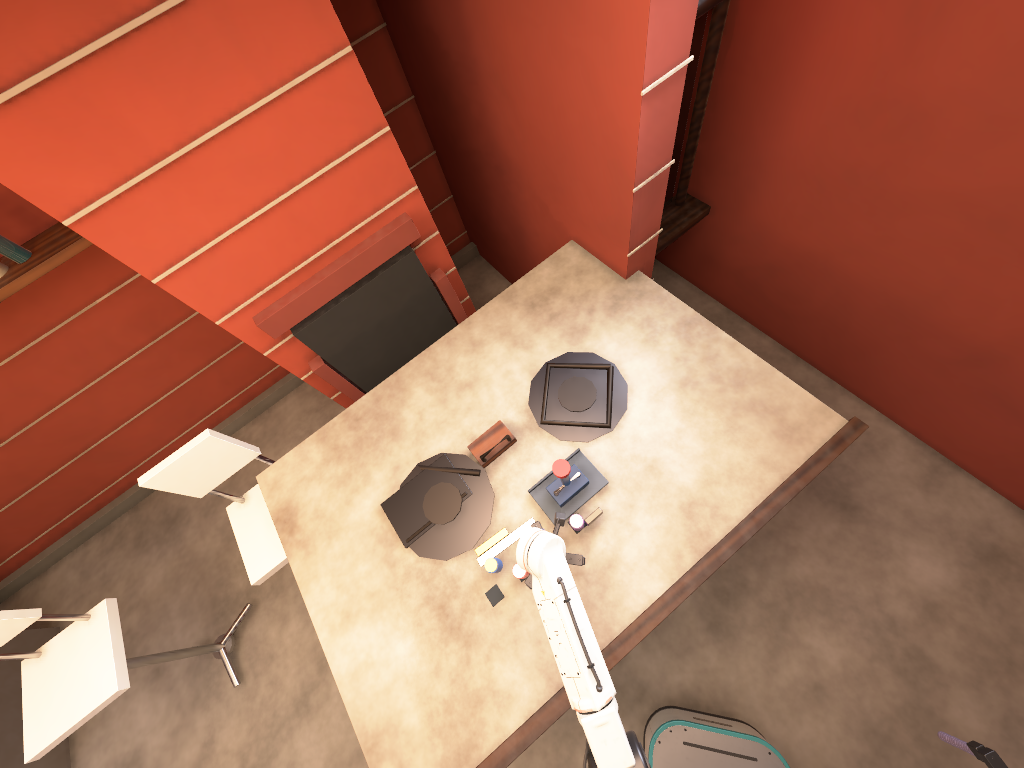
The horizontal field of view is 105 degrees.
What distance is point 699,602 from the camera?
187.3 cm

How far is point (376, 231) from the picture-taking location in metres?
1.509

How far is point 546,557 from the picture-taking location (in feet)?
2.508

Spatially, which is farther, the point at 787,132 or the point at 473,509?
the point at 787,132

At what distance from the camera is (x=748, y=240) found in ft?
6.714

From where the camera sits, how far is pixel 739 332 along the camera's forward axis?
2.413m

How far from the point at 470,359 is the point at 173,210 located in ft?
3.252

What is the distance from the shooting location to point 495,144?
5.761 feet

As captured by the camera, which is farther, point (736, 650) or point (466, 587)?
point (736, 650)

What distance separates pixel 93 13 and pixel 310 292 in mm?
747

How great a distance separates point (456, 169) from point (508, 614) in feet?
7.554

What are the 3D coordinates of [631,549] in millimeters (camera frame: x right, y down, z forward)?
(356, 494, 1178)

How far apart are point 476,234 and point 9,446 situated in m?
2.919

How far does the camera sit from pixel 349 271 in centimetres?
143.6

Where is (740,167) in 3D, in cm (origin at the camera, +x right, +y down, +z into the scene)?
(105.7, -100.1, 182.6)

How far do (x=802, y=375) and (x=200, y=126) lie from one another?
9.167 ft

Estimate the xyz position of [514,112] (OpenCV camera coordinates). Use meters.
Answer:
(0.009, -1.016, 1.477)

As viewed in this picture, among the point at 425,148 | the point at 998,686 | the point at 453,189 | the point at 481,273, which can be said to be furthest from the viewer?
the point at 481,273

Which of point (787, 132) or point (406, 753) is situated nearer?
point (406, 753)

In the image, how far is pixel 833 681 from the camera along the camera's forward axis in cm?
166.3

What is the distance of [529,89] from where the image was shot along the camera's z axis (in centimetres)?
132.0

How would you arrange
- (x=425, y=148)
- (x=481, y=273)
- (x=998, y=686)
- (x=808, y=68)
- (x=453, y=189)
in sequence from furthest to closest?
(x=481, y=273)
(x=453, y=189)
(x=425, y=148)
(x=998, y=686)
(x=808, y=68)

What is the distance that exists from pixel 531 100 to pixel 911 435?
2.394 metres
